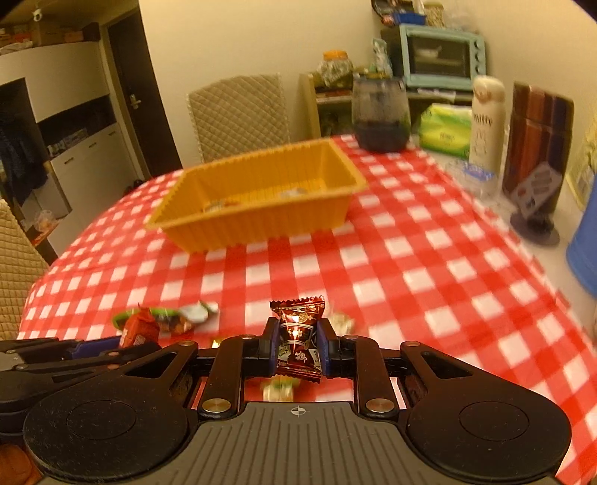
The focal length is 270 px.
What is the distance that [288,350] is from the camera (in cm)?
13.0

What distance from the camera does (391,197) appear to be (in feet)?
1.292

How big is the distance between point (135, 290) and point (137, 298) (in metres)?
0.018

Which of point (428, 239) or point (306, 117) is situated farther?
point (306, 117)

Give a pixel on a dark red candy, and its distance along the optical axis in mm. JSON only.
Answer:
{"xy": [299, 336], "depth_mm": 133}

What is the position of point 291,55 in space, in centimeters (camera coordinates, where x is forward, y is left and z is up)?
(112.3, 3.0, 101.2)

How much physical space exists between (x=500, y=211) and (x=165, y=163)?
341.6 centimetres

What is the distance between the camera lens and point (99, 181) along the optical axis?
2154 millimetres

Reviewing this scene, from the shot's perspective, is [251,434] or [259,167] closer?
[251,434]

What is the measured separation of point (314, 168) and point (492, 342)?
0.388m

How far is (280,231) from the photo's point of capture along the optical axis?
1.148ft

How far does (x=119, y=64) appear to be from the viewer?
6.888ft

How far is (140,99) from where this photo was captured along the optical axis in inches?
95.93

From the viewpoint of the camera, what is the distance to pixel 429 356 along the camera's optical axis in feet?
0.261

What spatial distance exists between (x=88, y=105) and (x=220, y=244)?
10.052 ft

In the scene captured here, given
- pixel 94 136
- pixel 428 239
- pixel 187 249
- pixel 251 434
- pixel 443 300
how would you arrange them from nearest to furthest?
1. pixel 251 434
2. pixel 443 300
3. pixel 428 239
4. pixel 187 249
5. pixel 94 136

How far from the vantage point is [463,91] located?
968 mm

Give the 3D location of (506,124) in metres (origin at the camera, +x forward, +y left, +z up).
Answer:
(0.358, -0.381, 0.245)
